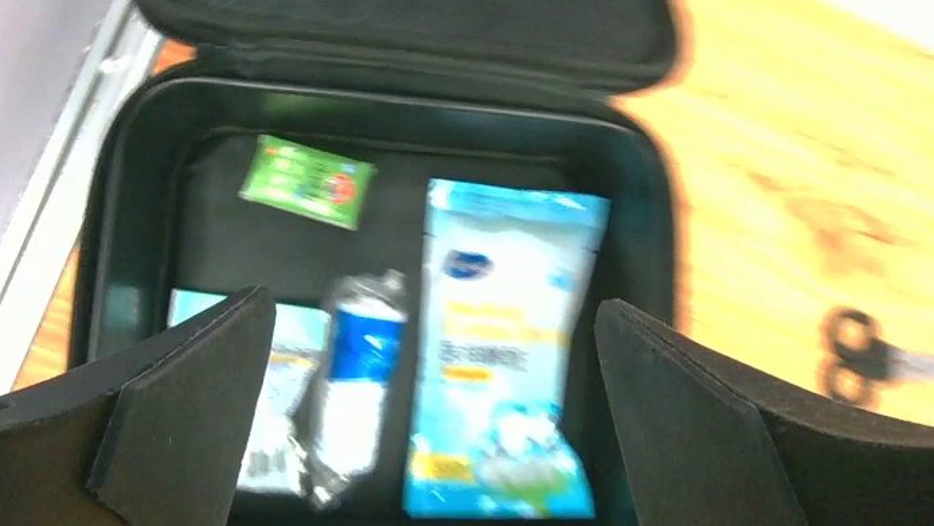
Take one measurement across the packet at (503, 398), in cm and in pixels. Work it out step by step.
Actual span ≈ 17.2 cm
Edge pixels: (498, 517), (514, 190)
Apparent span = √((514 − 498)² + (517 − 190)²) = 327 px
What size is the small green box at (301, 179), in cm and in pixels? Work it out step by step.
Actual span ≈ 5.9 cm
Edge pixels: (251, 165), (363, 197)
Apparent span = √((363 − 251)² + (197 − 165)²) = 116 px
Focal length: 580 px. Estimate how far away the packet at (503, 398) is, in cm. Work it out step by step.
Distance from the camera = focal length × actual span / apparent span = 580 × 17.2 / 327 = 30.5 cm
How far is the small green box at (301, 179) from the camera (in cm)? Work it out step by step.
Distance from the camera = focal length × actual span / apparent span = 580 × 5.9 / 116 = 29.5 cm
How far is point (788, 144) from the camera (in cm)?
37.2
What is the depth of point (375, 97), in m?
0.252
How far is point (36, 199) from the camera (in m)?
0.315
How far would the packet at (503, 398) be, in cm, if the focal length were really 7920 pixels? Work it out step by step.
Distance from the camera = focal length × actual span / apparent span = 7920 × 17.2 / 327 = 416.6 cm
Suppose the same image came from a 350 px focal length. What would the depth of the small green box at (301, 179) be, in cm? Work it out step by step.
Distance from the camera = focal length × actual span / apparent span = 350 × 5.9 / 116 = 17.8 cm
